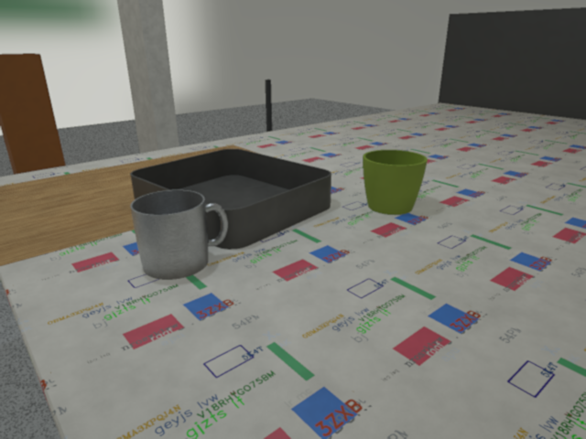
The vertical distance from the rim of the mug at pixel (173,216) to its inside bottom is 0.085 meters.
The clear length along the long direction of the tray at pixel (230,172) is 0.297 meters.
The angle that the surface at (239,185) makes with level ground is 0°.
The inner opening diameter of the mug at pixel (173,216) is 0.091 meters.
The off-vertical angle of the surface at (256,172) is 0°.
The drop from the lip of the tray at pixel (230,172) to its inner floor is 0.062 meters.
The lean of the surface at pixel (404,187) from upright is 9°.
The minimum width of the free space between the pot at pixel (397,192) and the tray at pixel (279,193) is 0.057 meters.
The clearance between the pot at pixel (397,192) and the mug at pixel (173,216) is 0.279 meters.
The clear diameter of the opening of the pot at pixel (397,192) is 0.105 meters.
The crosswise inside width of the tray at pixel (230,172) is 0.259 meters.
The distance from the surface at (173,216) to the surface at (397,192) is 0.392 meters.
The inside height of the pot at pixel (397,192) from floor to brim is 0.093 meters.
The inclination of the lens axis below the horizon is 23°.
